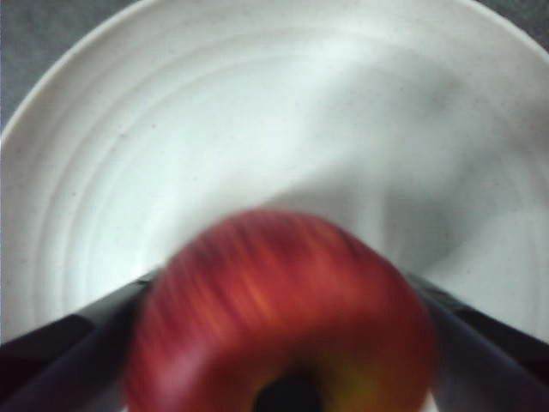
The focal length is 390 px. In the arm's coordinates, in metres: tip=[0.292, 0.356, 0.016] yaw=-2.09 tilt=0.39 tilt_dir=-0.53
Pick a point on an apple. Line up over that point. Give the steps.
Apple: at (283, 318)
Spot straight below the gripper: (281, 279)
Offset right in the image ~ -0.001 m
Offset up in the image ~ 0.003 m
Image right, in the arm's axes = (cos(yaw), sin(yaw)) = (cos(-2.09), sin(-2.09)) = (-0.496, -0.868)
Image up, in the arm's axes = (-sin(yaw), cos(yaw)) = (0.868, -0.496)
Move = offset right * image right + offset up * image up = -0.001 * (-0.496, -0.868) + 0.003 * (0.868, -0.496) = (0.003, -0.001) m
New position = tip + move = (0.292, 0.356) + (0.003, -0.001) = (0.295, 0.355) m
Length of the move = sqrt(0.003**2 + (-0.001)**2) = 0.003 m
Lined up before the move (within 0.02 m)? 0.003 < 0.02, so yes
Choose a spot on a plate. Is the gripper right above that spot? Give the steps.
Plate: at (172, 129)
Spot straight below the gripper: (281, 279)
Offset right in the image ~ -0.034 m
Offset up in the image ~ 0.049 m
Image right, in the arm's axes = (cos(yaw), sin(yaw)) = (cos(-2.09), sin(-2.09)) = (-0.496, -0.868)
Image up, in the arm's axes = (-sin(yaw), cos(yaw)) = (0.868, -0.496)
Move = offset right * image right + offset up * image up = -0.034 * (-0.496, -0.868) + 0.049 * (0.868, -0.496) = (0.059, 0.005) m
New position = tip + move = (0.292, 0.356) + (0.059, 0.005) = (0.351, 0.361) m
Length of the move = sqrt(0.059**2 + 0.005**2) = 0.059 m
Lined up (within 0.02 m)? 0.059 >= 0.02, so no
